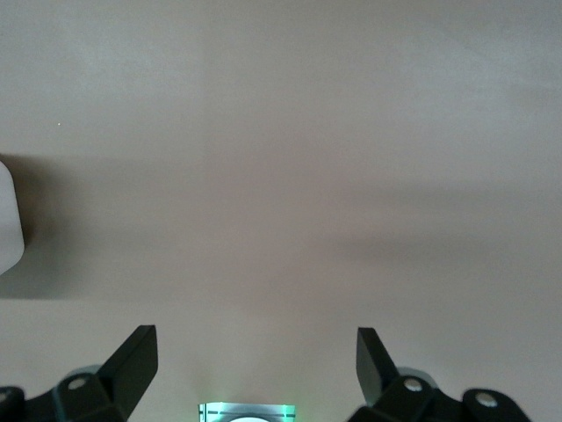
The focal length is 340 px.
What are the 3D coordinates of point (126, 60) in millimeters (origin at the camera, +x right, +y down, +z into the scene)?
(-227, -221, 490)

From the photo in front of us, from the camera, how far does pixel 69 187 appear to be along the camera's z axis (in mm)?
544

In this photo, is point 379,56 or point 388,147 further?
point 388,147

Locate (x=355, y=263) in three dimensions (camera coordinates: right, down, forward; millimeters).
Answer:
(124, 88, 585)

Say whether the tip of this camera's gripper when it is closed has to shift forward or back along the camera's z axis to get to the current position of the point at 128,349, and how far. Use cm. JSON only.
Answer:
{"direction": "back", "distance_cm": 3.9}

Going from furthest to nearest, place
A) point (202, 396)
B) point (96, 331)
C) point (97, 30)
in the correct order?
point (202, 396)
point (96, 331)
point (97, 30)

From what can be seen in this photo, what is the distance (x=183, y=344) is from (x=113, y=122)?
1.333 feet

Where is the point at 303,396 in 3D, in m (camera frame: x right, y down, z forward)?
(0.040, 0.365, 0.669)

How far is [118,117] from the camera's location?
1.683ft

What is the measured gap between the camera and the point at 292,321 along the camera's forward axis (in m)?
0.618

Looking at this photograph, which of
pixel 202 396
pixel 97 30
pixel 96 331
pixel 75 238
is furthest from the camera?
pixel 202 396

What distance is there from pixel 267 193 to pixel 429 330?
1.292 ft

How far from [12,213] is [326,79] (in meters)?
0.530

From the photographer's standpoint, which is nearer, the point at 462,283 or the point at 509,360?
the point at 462,283

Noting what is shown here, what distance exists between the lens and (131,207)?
0.554 metres

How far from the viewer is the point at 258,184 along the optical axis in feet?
1.785

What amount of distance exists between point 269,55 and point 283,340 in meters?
0.486

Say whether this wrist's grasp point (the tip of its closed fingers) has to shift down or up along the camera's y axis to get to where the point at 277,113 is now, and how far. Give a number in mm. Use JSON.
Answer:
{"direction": "up", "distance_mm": 208}

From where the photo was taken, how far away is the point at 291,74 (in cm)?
49.7

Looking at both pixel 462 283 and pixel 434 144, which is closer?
pixel 434 144

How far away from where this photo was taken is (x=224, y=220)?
0.561m

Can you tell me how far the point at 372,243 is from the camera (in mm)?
575

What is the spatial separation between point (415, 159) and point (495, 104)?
141mm

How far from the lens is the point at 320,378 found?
0.656m

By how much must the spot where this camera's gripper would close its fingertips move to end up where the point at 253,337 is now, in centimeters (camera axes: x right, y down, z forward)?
(-4.5, 17.1, 46.4)

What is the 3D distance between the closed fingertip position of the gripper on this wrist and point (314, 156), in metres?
0.401

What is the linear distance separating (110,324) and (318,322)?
382 millimetres
